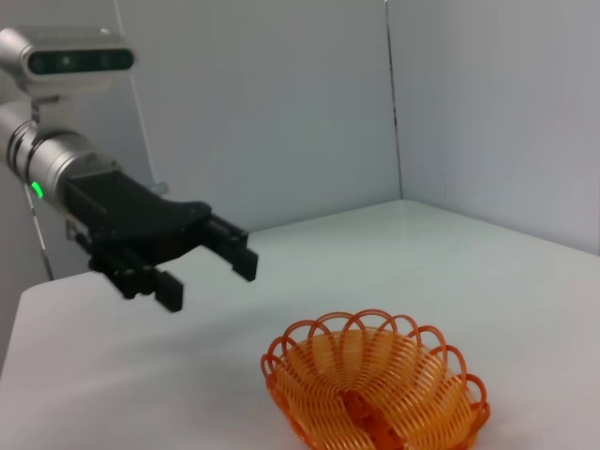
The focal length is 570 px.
The basket seen at (374, 389) lies at roughly 38.6 cm from the camera.
The camera sees point (509, 319) at a depth of 47.7 cm.
The offset in depth of point (112, 127) relative to point (458, 102) is 11.7 cm.
The picture puts point (304, 203) at a depth of 88.0 cm.
Of point (356, 385) and point (178, 23), the more distant from the viewpoint is point (178, 23).
The camera sees point (333, 72) at a depth of 84.9 cm.
